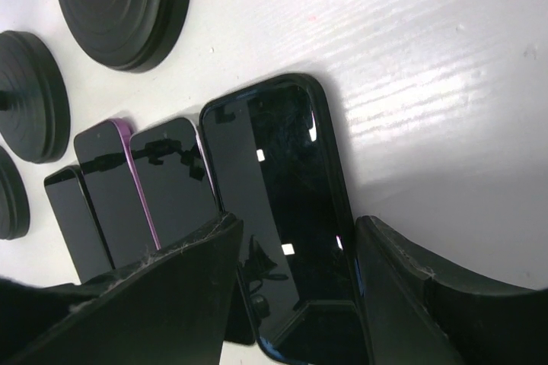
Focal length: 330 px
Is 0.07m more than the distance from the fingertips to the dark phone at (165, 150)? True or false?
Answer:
False
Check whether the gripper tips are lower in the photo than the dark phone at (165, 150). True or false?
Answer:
True
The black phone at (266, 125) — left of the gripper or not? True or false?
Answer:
True
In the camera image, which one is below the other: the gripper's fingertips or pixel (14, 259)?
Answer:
Pixel (14, 259)
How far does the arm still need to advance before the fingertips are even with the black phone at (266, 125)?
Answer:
37mm
